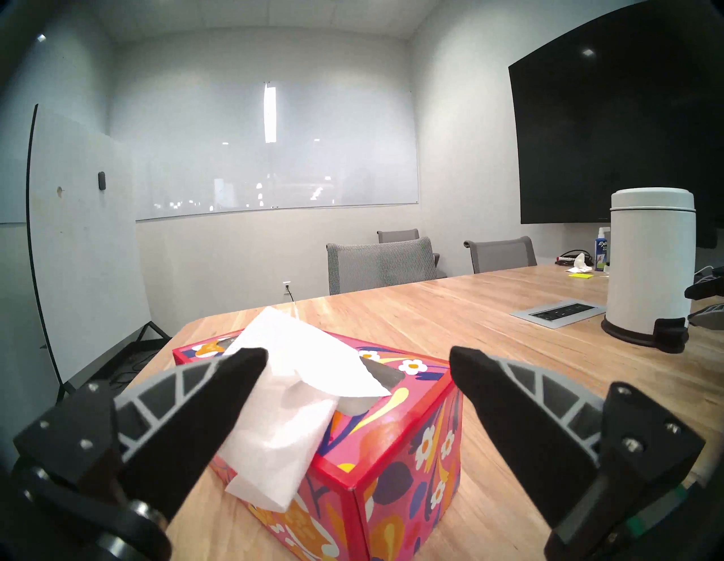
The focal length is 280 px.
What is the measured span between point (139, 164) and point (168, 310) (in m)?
1.35

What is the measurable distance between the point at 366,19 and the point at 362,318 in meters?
3.03

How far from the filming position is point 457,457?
190mm

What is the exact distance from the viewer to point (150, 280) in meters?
2.29

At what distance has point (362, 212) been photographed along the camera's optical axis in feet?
8.98

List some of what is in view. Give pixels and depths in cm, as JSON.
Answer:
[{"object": "tissue box", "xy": [392, 451], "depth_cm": 11.9}]

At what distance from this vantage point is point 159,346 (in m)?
2.28

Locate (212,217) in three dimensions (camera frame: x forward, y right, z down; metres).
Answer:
(2.375, -1.327, -0.549)

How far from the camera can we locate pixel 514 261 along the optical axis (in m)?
1.37

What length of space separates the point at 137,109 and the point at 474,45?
2901mm

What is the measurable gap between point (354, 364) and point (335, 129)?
283.3 centimetres

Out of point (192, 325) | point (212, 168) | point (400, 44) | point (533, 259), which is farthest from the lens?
point (400, 44)

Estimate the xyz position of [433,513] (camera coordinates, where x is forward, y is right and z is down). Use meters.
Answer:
(0.163, 0.049, 0.159)

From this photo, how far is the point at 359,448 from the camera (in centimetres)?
11.9

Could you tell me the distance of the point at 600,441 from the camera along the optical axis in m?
0.05

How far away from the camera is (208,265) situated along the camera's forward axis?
2423mm

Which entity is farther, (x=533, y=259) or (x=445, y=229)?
(x=445, y=229)

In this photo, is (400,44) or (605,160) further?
(400,44)
